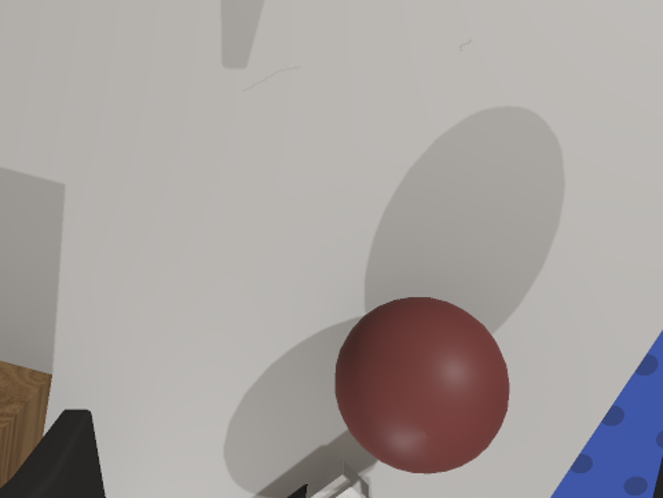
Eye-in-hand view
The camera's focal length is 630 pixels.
The distance of the spot at pixel 622,489 from the ball at 421,385 is about 9.7 cm.
From the viewpoint of this photo, the spot at pixel 154,439 is 19.3 cm away.
The distance from the camera to the ball at 421,385 is 13.9 cm.
As the crow flies, the spot at pixel 171,0 to the spot at pixel 574,227 is 12.0 cm.
The spot at pixel 251,295 appears at a camera distance of 17.7 cm.
From the spot at pixel 436,395 to the spot at pixel 220,390 it is 7.5 cm.
Of the spot at pixel 220,390 and the spot at pixel 171,0, the camera is farther from the spot at pixel 220,390.
